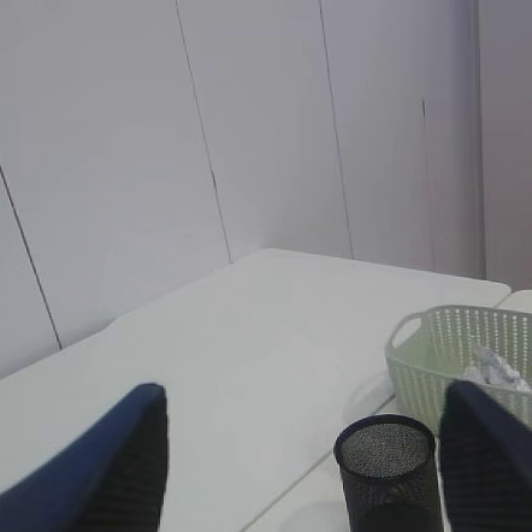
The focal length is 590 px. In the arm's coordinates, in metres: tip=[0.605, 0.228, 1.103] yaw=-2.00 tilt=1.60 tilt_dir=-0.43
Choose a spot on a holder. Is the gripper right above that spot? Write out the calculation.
Holder: pixel (390, 494)
Going straight down, the gripper lands: below the image
Error right in the image ≈ 0.034 m
Error up in the image ≈ 0.285 m
Image right, in the arm's axes = (cos(yaw), sin(yaw)) = (cos(-2.00), sin(-2.00)) = (-0.416, -0.909)
Image up, in the arm's axes = (-sin(yaw), cos(yaw)) = (0.909, -0.416)
Move = error right * image right + error up * image up = 0.034 * (-0.416, -0.909) + 0.285 * (0.909, -0.416) = (0.245, -0.149) m
Target = tip + move = (0.605, 0.228) + (0.245, -0.149) = (0.850, 0.079) m
Length of the move = sqrt(0.245^2 + (-0.149)^2) = 0.287 m
Lined up (within 0.02 m)? 0.287 >= 0.02, so no
